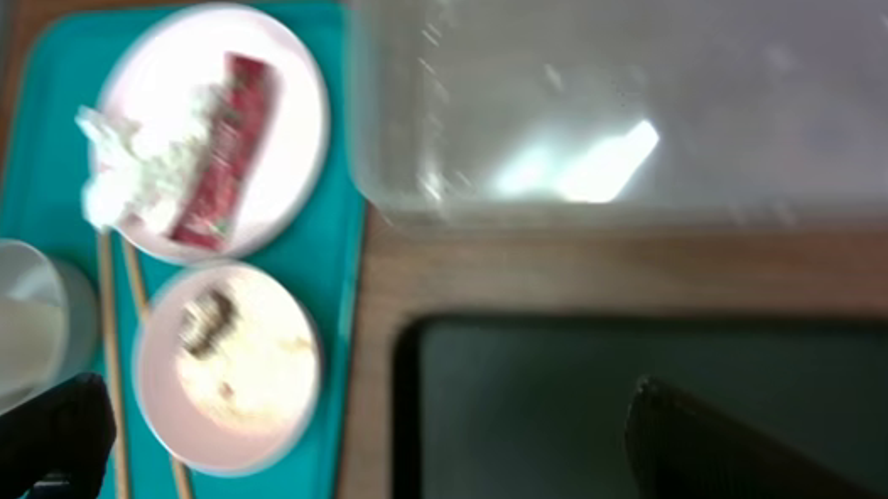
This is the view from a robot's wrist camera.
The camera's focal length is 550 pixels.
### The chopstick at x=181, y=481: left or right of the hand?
left

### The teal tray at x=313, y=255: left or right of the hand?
left

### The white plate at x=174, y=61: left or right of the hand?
left

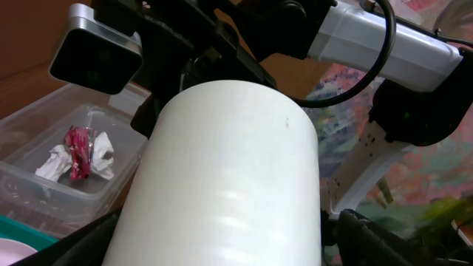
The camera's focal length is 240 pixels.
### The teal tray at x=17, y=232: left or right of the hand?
left

